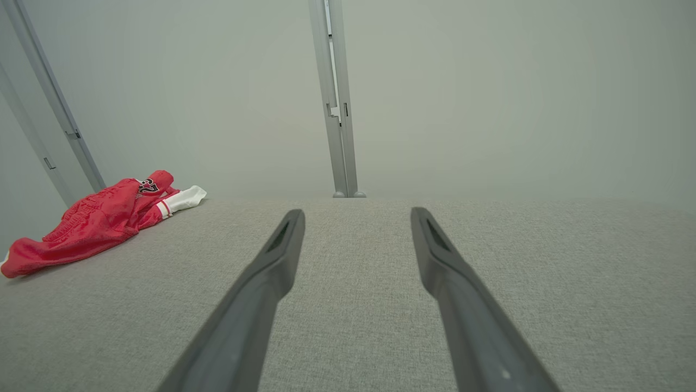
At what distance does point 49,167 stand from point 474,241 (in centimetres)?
113.2

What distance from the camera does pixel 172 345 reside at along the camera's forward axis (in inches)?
9.63

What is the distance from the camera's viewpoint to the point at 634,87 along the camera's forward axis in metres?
0.561

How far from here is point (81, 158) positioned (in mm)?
1006

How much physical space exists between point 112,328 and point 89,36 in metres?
1.019

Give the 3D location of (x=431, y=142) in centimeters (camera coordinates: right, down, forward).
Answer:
(22.4, -14.0, 71.3)

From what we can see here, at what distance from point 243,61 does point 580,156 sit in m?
0.912

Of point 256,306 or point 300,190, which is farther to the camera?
point 300,190

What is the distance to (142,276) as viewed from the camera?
1.106 feet

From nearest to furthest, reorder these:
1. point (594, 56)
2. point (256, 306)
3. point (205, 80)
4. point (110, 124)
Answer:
point (256, 306)
point (594, 56)
point (205, 80)
point (110, 124)

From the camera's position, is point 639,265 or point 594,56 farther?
point 594,56

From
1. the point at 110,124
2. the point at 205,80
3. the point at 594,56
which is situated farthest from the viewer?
the point at 110,124

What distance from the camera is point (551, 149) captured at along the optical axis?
65.3 cm

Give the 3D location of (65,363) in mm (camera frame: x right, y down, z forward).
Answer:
(-271, 162, 239)

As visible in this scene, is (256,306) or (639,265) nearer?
(256,306)

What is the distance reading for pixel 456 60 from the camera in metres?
0.621

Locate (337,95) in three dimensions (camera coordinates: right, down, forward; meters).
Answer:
(-0.025, -0.267, 0.719)

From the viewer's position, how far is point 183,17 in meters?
0.720

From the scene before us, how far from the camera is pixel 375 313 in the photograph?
0.253 meters

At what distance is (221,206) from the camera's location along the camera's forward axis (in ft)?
1.732

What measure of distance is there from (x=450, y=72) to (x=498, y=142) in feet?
0.706

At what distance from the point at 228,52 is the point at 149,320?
28.02 inches

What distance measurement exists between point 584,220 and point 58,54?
4.935 ft
